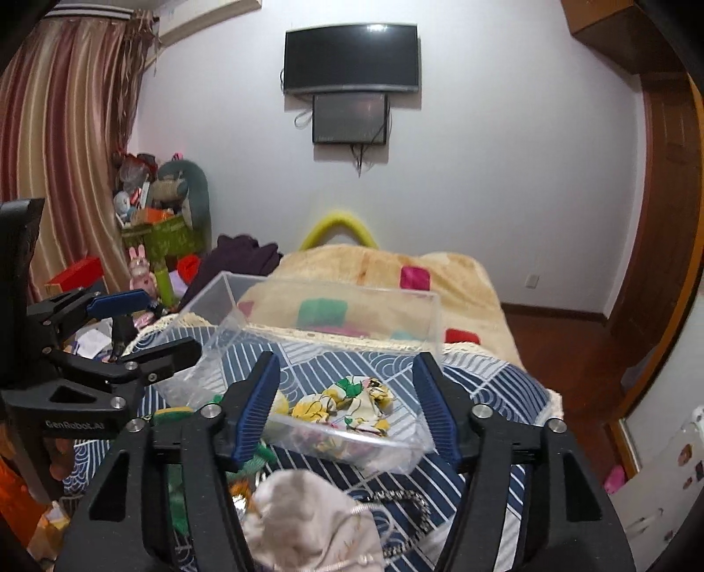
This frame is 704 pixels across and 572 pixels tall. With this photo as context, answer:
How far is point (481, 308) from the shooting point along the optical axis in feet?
2.19

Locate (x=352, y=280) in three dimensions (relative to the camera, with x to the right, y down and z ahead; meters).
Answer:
(0.020, -0.030, 0.722)

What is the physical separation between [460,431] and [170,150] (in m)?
2.14

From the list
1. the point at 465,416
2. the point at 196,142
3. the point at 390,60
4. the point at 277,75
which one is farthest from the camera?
the point at 196,142

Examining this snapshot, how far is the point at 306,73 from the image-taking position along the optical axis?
108.8 centimetres

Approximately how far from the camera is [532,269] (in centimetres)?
143.3

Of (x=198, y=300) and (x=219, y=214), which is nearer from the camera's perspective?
(x=198, y=300)

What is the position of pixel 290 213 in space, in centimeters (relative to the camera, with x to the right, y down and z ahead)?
(-32.4, -47.1, 156.6)

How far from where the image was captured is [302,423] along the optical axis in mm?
154

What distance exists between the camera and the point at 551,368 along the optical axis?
3.816 ft

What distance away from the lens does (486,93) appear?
1012 millimetres

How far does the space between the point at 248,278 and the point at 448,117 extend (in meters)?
1.39

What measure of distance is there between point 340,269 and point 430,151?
3.185ft

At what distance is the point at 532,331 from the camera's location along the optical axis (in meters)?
1.43

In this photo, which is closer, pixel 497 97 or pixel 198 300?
pixel 198 300

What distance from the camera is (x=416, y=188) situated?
1.36 meters

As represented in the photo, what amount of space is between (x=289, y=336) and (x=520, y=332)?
162.0cm

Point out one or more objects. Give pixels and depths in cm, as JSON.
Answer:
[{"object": "bin", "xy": [229, 291], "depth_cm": 31.7}, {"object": "floral cloth", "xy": [348, 403], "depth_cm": 22.3}, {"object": "cream pouch", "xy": [308, 515], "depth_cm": 11.4}]
